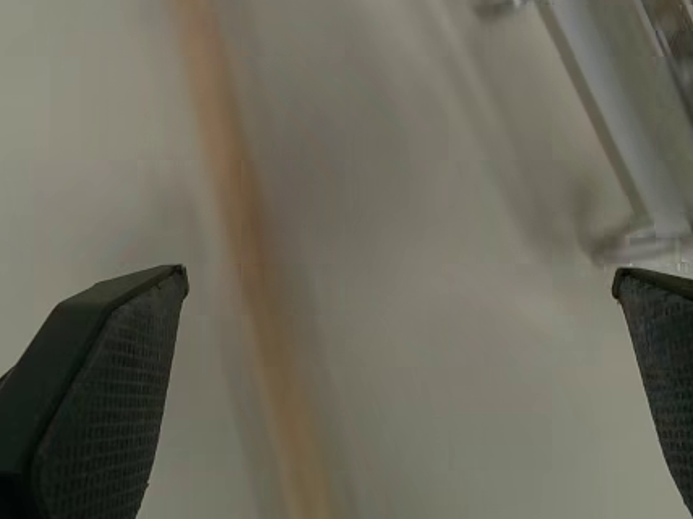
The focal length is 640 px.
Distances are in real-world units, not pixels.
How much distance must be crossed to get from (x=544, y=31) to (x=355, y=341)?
0.078m

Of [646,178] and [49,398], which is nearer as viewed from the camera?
[49,398]

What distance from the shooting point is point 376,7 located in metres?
0.132

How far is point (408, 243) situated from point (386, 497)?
0.048m

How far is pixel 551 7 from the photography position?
0.445 ft

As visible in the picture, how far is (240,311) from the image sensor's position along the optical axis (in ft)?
0.384

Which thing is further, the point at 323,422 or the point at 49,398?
the point at 323,422

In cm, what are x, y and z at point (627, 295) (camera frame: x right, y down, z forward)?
(4.5, 0.6, 10.2)

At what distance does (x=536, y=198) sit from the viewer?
0.439 feet

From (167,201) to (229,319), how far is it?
25mm

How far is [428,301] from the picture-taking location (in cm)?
12.4

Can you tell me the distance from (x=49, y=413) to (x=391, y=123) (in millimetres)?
90

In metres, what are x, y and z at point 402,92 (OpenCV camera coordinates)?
(0.011, -0.034, 0.131)

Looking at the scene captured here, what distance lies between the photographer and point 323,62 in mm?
128

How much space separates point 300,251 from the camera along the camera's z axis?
0.121 m

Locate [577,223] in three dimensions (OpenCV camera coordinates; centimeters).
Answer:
(4.8, -0.7, 13.4)

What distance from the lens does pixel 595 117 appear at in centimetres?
13.6

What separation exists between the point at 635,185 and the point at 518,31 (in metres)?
0.041

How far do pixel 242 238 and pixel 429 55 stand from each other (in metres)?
0.055

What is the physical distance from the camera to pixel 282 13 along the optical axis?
12.7 centimetres

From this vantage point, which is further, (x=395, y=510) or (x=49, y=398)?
(x=395, y=510)
